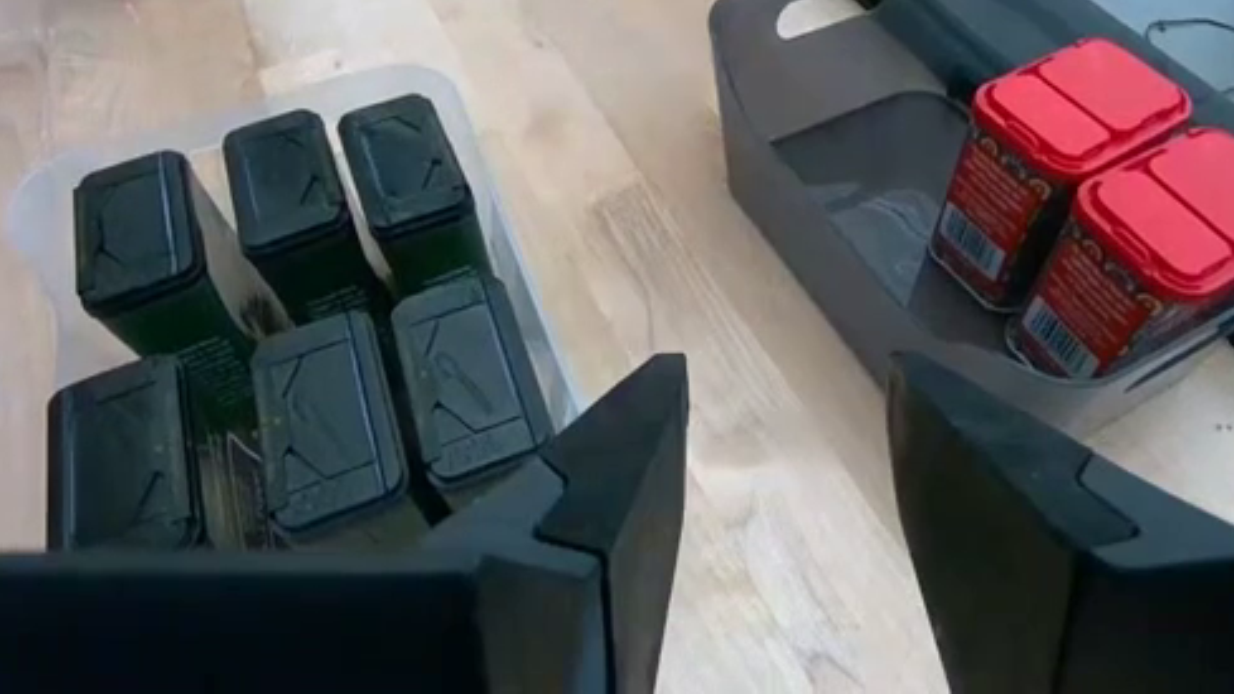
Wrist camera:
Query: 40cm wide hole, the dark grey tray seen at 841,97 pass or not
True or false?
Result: true
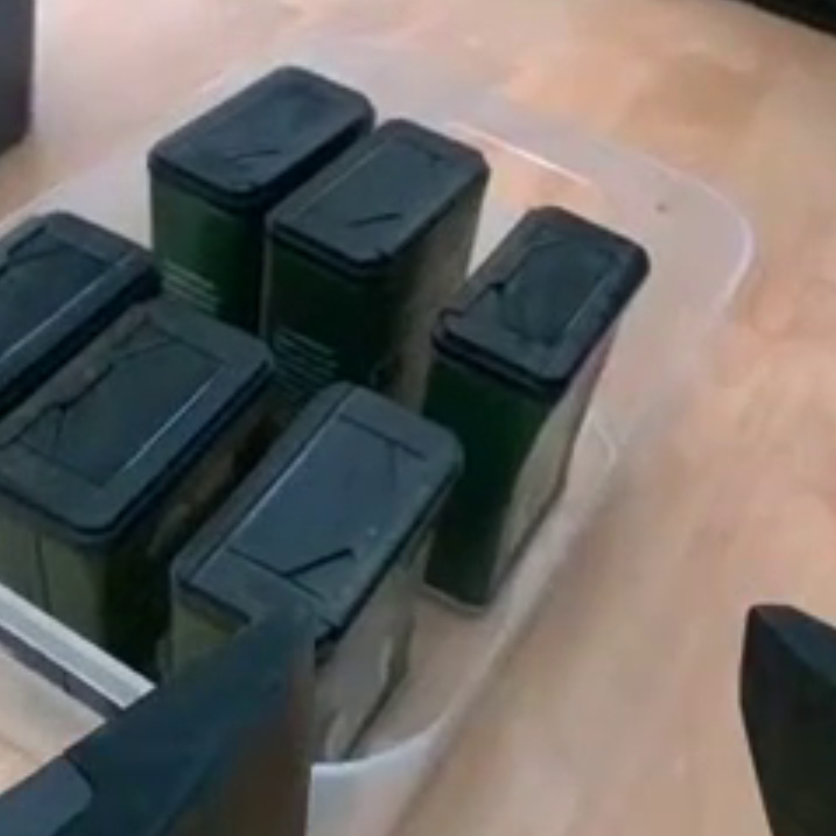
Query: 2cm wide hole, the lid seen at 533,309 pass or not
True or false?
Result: false
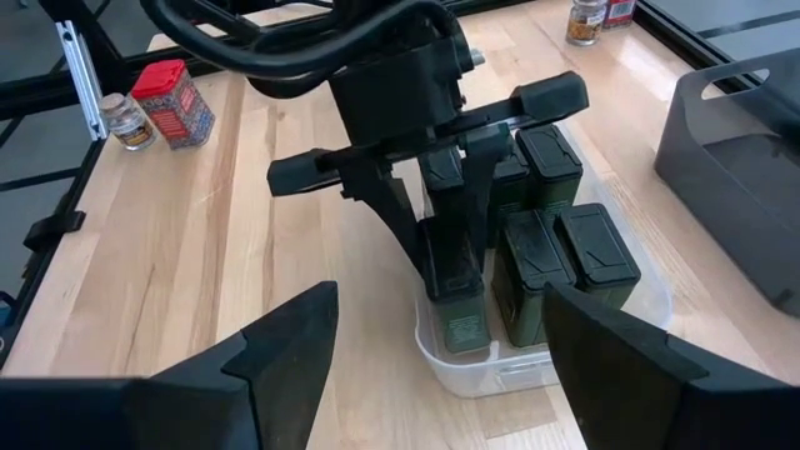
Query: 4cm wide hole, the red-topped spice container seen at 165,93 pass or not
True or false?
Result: false
